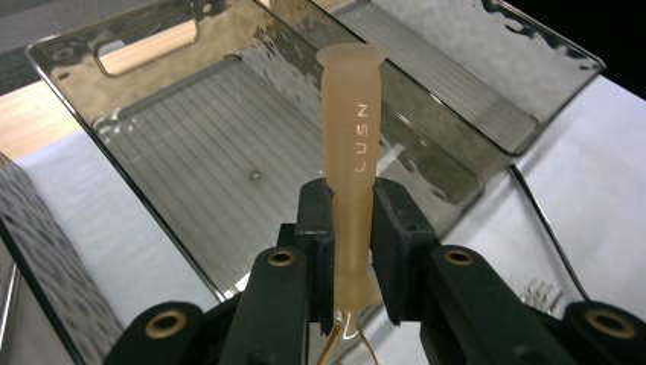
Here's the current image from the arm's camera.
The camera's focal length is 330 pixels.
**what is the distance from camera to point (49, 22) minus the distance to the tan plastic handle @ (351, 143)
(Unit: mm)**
I'd say 1212 mm.

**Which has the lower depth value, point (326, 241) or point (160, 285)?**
It looks like point (326, 241) is nearer.

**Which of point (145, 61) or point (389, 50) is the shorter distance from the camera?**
That would be point (145, 61).

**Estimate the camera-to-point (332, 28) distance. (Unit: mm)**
Around 260 mm.

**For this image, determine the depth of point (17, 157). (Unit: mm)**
252 mm.

